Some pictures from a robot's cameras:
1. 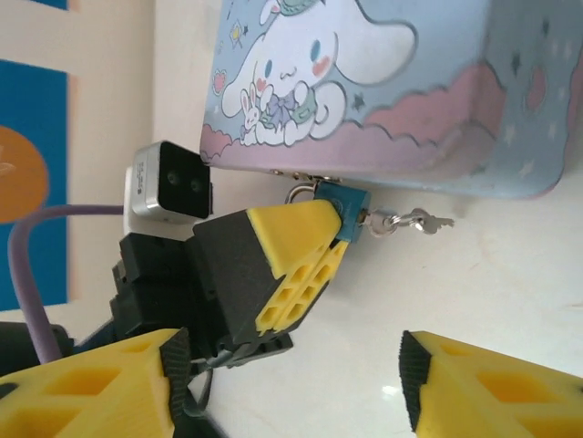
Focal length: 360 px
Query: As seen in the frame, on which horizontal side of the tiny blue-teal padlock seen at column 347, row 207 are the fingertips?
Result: Left
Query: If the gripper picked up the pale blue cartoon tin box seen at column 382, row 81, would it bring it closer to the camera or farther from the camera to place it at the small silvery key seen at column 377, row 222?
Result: Farther
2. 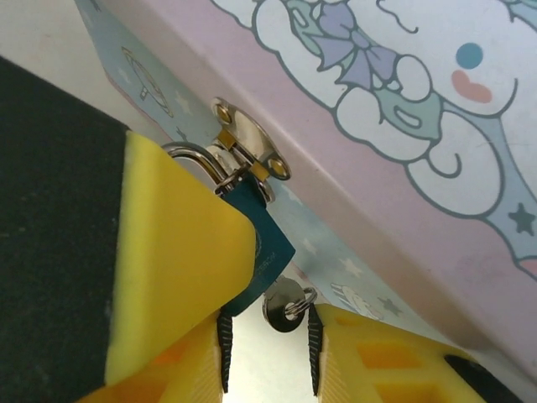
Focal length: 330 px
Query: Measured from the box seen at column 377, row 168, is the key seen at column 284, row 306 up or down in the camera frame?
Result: Down
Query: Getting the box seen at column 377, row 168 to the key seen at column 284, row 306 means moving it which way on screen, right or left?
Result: Left
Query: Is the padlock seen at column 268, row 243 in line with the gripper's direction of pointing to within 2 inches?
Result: Yes
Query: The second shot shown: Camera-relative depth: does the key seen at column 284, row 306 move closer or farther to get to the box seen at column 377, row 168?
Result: Closer
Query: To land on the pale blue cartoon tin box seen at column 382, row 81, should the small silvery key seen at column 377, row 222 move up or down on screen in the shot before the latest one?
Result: Up
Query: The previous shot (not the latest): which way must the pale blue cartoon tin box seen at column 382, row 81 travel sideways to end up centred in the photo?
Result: Left
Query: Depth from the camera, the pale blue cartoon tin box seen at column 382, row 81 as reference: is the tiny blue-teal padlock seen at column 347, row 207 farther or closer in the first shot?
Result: Farther
